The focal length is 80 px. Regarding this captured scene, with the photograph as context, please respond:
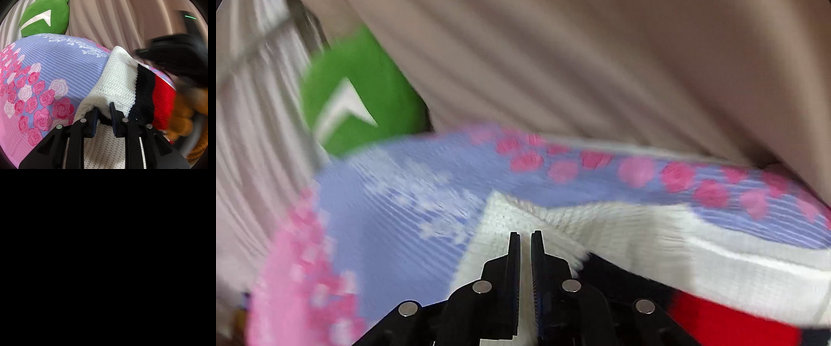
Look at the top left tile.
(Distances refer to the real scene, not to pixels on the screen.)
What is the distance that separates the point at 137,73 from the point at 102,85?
0.087m

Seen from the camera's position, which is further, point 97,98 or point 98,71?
point 98,71

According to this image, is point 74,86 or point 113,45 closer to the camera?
point 74,86

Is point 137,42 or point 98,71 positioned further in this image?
point 137,42

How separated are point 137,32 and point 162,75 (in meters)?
0.185

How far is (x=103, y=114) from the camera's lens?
0.110 metres

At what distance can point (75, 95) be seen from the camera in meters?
0.121

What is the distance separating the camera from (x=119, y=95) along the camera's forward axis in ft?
0.410

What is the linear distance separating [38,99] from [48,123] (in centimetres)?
4.5

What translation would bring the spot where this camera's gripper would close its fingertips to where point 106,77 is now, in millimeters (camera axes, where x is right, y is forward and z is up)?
(6, 6, 47)

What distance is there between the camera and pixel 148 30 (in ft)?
0.649

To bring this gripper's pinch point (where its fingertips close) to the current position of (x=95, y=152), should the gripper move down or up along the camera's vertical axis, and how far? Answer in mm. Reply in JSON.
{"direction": "down", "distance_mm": 55}

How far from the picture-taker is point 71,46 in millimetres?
180

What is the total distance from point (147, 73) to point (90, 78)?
0.423 ft

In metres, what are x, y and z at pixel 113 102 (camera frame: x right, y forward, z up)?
(0.015, 0.114, -0.024)

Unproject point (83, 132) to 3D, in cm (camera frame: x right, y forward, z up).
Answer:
(-1.9, 6.4, -4.4)

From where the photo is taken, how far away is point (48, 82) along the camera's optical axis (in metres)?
0.117

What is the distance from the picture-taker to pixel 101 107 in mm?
107

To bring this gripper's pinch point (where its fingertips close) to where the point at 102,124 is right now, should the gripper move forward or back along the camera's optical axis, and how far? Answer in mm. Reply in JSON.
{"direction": "back", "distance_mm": 25}

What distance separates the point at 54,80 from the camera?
0.121 meters

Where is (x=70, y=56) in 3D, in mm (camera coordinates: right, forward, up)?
(-73, 160, 64)

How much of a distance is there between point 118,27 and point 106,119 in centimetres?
29.5

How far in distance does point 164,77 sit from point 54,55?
0.362 meters

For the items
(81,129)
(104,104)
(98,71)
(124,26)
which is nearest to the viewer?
(81,129)

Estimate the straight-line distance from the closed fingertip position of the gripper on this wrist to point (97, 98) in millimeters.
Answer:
27

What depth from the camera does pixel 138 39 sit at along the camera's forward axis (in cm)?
23.5

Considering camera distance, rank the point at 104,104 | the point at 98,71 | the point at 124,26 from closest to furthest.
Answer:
the point at 104,104
the point at 98,71
the point at 124,26
